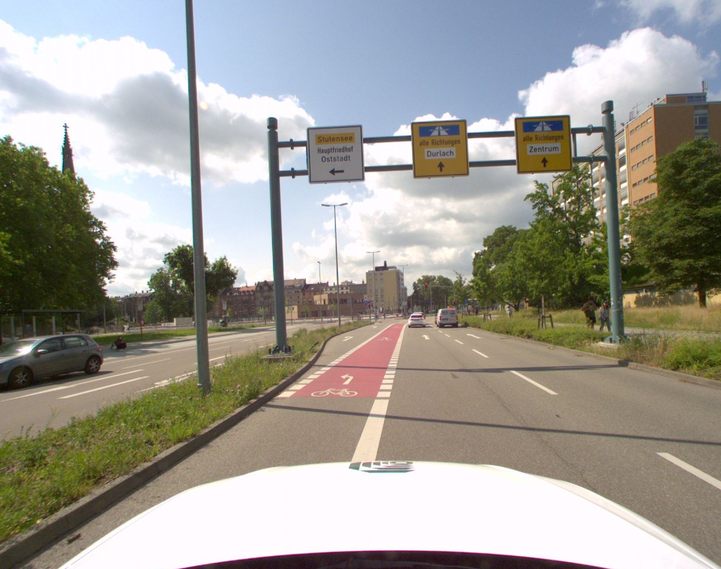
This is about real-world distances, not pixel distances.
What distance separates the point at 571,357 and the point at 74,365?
1618cm

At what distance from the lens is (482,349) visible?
15.2 metres

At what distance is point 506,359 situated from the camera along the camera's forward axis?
1174 cm

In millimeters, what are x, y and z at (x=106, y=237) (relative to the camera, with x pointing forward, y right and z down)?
(42586, -26554, -4730)

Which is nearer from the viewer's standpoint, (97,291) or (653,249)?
(653,249)

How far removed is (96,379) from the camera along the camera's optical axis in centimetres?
1219

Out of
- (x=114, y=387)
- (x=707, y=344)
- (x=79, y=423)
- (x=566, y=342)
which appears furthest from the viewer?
(x=566, y=342)

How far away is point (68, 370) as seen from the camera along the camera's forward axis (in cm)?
1311

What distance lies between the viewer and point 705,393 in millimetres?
6287

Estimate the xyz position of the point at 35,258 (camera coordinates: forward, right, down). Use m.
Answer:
(31.83, -25.26, -1.85)

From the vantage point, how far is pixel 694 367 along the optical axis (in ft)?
25.5

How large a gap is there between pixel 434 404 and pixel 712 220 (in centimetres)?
2608

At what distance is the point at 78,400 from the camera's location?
28.2ft

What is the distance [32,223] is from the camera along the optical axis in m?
28.2

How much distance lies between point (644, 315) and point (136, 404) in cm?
2822

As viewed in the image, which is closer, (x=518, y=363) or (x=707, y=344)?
(x=707, y=344)

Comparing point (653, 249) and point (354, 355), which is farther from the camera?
point (653, 249)

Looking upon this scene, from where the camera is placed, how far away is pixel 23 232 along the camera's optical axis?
92.6 feet

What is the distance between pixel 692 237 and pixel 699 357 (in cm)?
2043

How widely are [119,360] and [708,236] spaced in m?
33.8

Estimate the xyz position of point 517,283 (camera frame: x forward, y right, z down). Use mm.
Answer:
(43609, 17727, 30)

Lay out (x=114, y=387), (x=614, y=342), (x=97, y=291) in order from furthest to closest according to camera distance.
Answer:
(x=97, y=291) > (x=614, y=342) > (x=114, y=387)

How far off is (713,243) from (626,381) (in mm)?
22111
